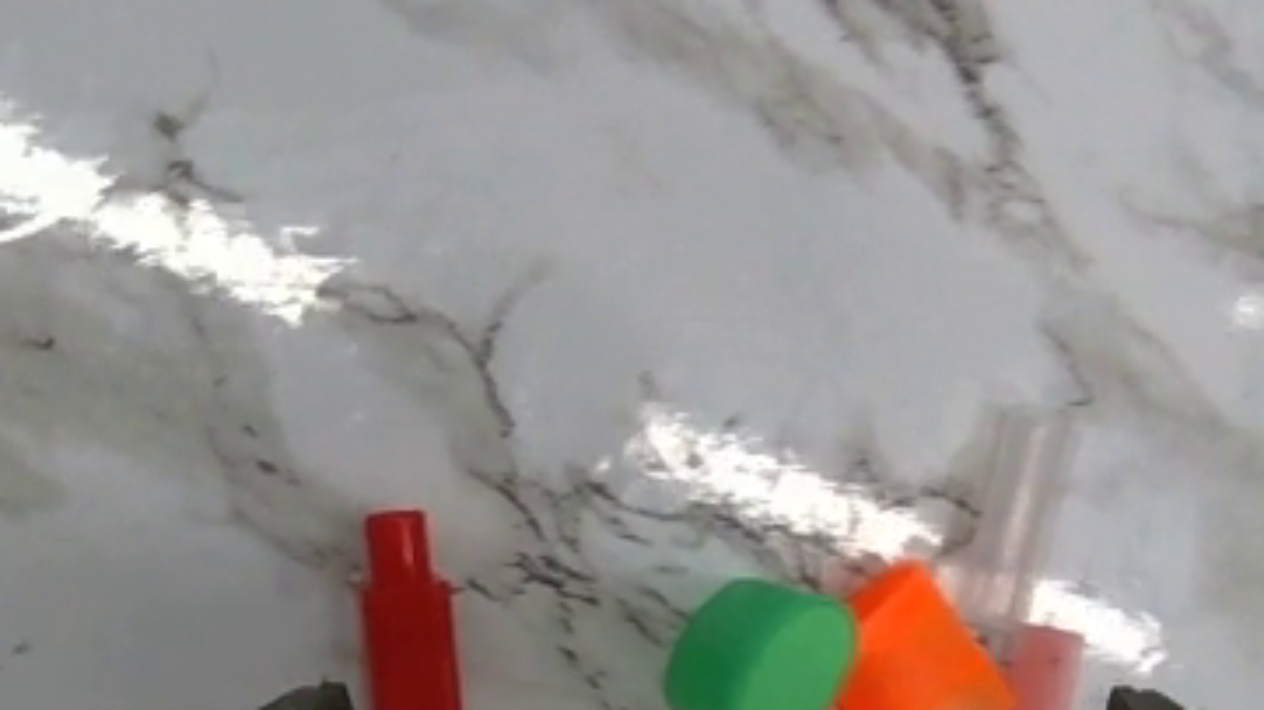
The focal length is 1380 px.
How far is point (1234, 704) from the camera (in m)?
0.271
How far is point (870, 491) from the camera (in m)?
0.237
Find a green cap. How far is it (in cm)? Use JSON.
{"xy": [765, 652], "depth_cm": 19.9}
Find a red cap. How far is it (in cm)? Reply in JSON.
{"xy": [407, 599], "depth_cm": 20.3}
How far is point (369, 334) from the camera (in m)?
0.204
